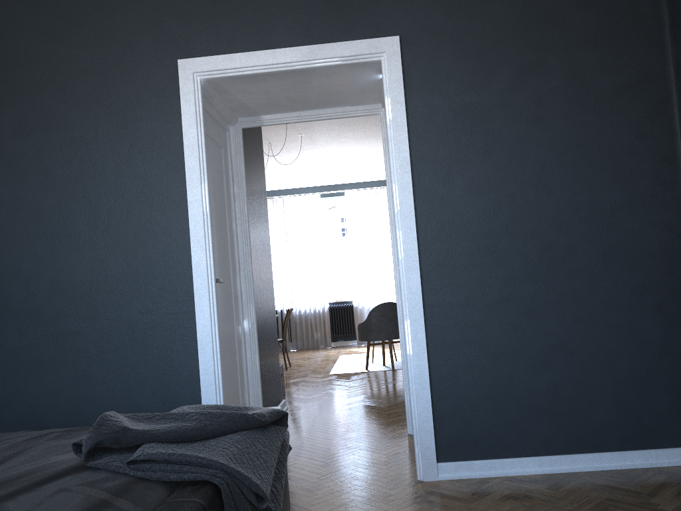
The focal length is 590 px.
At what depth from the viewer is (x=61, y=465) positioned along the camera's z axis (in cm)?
142

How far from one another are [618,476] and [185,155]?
2.67m

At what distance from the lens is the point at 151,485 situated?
1.37m

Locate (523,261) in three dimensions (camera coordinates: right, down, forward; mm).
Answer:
(931, -19, 2996)

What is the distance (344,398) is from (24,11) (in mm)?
3849

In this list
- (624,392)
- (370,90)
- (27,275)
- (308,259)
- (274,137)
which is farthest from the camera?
(308,259)

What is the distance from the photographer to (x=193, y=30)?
3.16 metres

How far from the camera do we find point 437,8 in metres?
3.08

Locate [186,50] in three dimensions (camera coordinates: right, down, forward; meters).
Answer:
(-0.82, -1.14, 3.16)

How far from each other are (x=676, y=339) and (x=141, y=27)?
320 cm

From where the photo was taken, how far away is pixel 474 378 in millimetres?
2989

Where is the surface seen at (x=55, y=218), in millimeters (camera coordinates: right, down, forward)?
(-1531, -249, 3168)

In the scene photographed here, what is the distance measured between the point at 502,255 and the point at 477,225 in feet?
0.64

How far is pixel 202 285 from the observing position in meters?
3.07

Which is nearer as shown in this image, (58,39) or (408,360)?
(408,360)

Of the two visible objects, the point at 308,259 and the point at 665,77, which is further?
the point at 308,259

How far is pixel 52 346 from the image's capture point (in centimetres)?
314

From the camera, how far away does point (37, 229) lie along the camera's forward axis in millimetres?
3171

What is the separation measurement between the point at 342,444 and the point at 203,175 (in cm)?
191

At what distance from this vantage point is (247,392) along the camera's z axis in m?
3.92

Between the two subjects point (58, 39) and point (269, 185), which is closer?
point (58, 39)

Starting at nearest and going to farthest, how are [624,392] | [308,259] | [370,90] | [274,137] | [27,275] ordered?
[624,392] → [27,275] → [370,90] → [274,137] → [308,259]

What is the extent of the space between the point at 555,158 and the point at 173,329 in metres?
2.17
